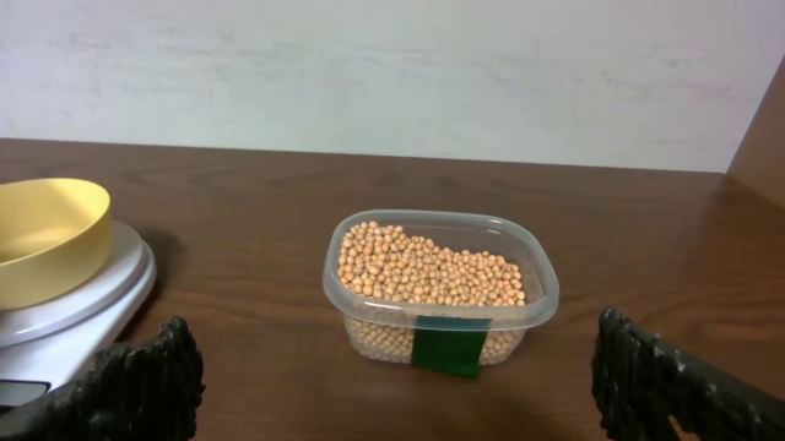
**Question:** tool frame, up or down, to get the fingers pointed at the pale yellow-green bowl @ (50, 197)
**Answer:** It's down in the gripper's frame.

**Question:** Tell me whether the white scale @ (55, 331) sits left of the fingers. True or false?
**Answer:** true

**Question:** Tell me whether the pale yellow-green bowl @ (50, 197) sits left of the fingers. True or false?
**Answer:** true

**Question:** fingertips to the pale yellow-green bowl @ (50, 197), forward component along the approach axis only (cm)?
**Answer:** 22.4 cm forward.

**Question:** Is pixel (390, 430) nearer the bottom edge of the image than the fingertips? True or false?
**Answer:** True.

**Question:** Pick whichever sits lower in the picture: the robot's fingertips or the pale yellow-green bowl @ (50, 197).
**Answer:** In the picture, the robot's fingertips appear lower than the pale yellow-green bowl @ (50, 197).

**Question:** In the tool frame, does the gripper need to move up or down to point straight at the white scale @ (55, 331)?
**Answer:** It's down.

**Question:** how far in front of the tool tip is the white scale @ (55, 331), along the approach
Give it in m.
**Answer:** 0.137 m from the fingertips.

